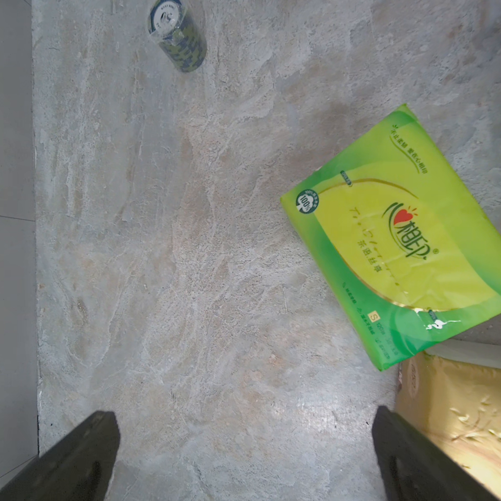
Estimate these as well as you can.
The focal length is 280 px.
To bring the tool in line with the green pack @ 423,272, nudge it right.
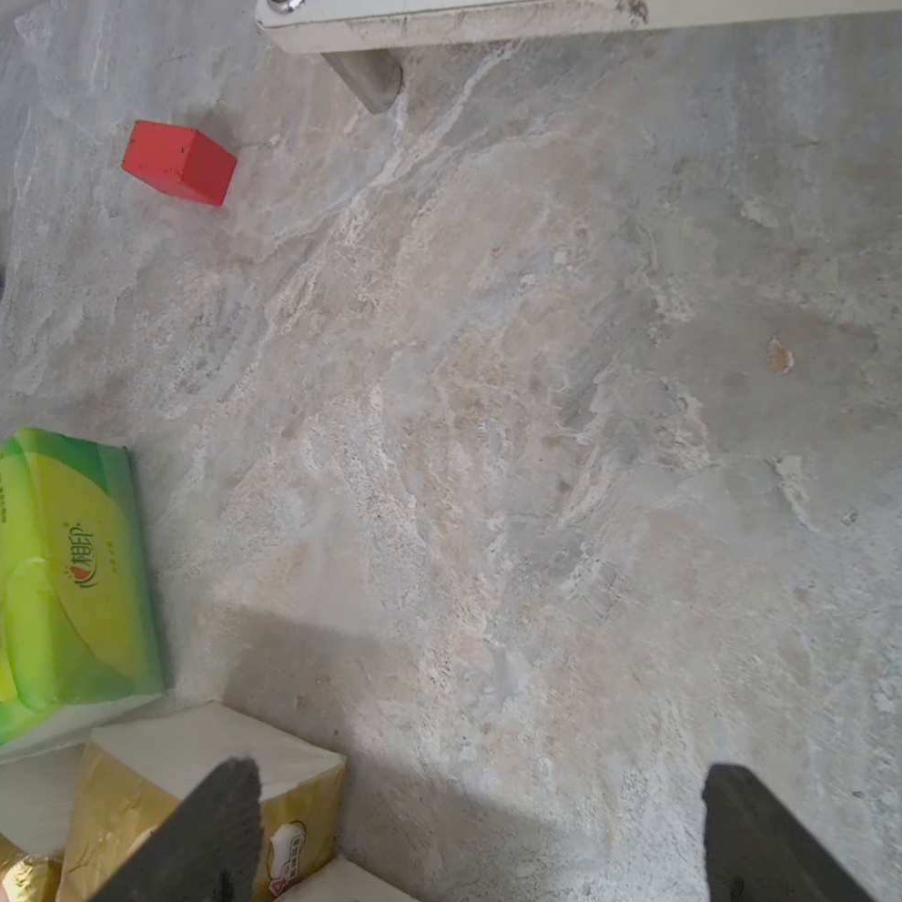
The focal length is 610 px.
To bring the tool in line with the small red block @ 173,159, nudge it left.
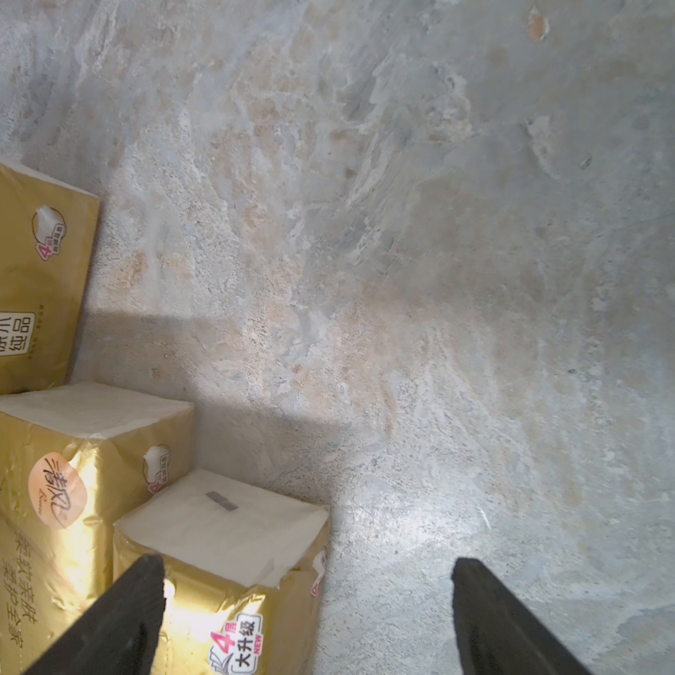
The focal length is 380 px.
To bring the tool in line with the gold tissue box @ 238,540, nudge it left.
